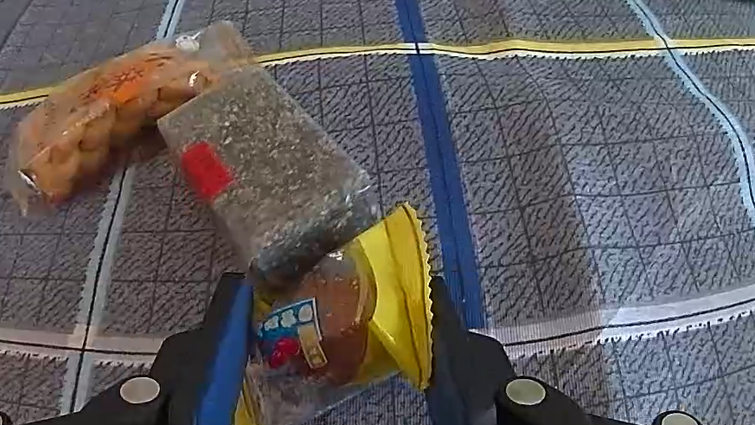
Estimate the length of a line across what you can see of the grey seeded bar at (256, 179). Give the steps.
Physical size ≈ 3.5 cm
Edges: (210, 210), (326, 133)
Size in pixels = √((326 − 210)² + (210 − 133)²) = 139 px
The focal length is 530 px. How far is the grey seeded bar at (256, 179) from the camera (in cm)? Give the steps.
Depth = focal length × physical size / size in pixels = 530 × 3.5 / 139 = 13.3 cm
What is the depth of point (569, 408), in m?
0.069
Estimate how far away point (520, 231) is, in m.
0.139
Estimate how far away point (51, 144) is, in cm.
15.7
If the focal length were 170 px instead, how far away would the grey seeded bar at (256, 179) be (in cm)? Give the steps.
Depth = focal length × physical size / size in pixels = 170 × 3.5 / 139 = 4.3 cm
